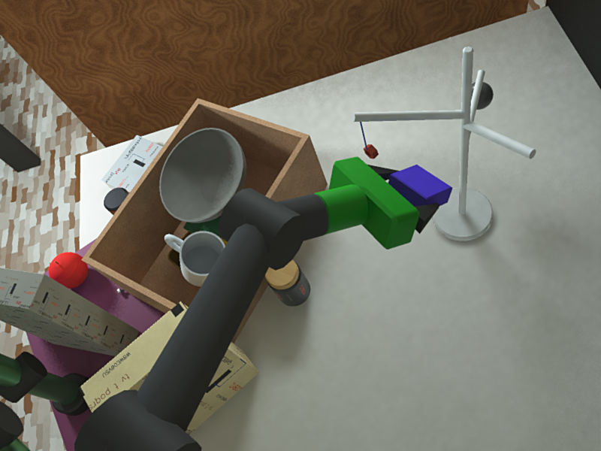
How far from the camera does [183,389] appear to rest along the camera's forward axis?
0.45 meters

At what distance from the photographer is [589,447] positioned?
2.675 ft

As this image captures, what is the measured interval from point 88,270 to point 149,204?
0.775ft

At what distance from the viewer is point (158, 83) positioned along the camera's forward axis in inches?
53.44

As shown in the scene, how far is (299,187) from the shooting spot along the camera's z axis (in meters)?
1.02

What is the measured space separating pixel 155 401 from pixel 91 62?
3.415 feet

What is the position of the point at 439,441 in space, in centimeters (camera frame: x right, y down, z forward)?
(21.8, 33.8, 86.6)

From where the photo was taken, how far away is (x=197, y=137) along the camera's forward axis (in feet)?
3.38

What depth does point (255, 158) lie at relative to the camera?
1.18 metres

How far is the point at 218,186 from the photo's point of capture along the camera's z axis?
40.52 inches

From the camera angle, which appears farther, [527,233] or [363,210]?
[527,233]

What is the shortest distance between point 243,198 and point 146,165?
70.2cm

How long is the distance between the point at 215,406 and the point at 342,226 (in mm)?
482

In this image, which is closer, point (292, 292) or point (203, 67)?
point (292, 292)

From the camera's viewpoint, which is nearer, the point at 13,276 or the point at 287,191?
the point at 13,276

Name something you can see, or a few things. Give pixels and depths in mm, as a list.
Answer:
- jar (289, 284): 943 mm
- box (60, 314): 867 mm

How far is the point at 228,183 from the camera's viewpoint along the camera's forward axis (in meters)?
1.02

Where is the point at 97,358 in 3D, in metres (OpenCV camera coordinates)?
(-0.394, 0.257, 1.073)
